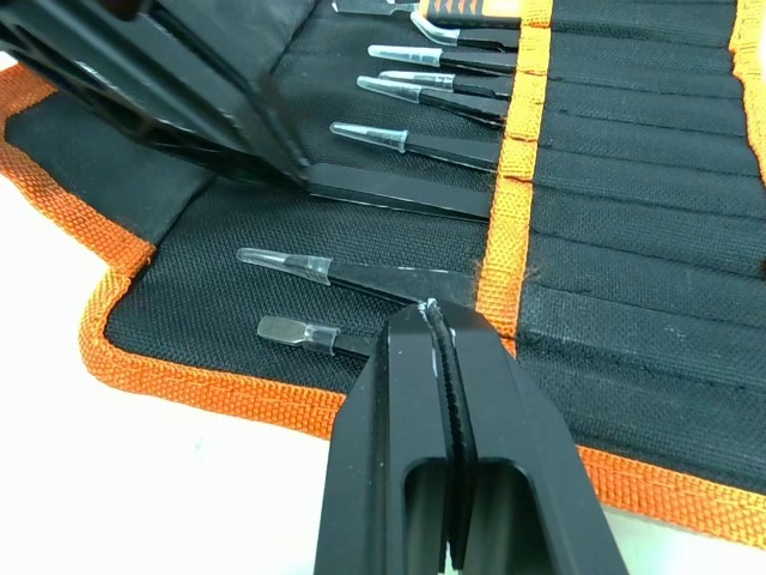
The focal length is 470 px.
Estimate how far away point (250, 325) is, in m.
0.114
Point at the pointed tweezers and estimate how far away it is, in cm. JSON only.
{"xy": [322, 271], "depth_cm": 11.8}
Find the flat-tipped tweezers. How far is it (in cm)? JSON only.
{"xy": [301, 332], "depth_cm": 11.0}
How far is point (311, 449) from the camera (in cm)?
9.9
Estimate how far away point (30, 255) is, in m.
0.129
